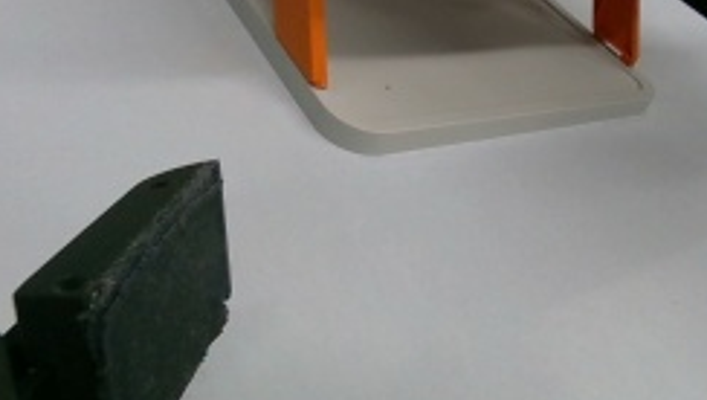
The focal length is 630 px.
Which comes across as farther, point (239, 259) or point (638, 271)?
point (638, 271)

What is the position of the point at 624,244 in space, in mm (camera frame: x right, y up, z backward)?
(120, -20, -269)

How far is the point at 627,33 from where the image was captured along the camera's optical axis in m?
0.381

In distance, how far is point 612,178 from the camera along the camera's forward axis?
1.006ft

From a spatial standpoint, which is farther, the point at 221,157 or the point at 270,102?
the point at 270,102

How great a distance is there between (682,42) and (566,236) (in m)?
0.329

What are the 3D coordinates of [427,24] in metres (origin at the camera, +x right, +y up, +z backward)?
(0.041, 0.098, -0.342)

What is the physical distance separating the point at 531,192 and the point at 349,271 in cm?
10.5

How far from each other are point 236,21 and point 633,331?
0.221m

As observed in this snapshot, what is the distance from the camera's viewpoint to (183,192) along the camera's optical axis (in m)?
0.087

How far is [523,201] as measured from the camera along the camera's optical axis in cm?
26.9

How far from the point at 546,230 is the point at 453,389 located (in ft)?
0.312

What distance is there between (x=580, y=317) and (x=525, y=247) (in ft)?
0.113

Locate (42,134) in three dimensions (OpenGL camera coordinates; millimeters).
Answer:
(-101, 22, -215)

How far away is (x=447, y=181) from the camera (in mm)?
263

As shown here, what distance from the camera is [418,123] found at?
269 mm

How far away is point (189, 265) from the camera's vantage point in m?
0.088

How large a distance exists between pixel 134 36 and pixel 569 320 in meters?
0.207

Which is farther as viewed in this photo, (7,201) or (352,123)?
(352,123)

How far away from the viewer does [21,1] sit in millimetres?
261

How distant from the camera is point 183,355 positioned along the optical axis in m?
0.088

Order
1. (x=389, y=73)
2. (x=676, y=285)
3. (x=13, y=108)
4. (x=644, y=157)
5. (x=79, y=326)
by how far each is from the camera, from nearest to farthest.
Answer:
(x=79, y=326)
(x=13, y=108)
(x=676, y=285)
(x=389, y=73)
(x=644, y=157)

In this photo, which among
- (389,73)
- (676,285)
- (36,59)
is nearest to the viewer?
(36,59)
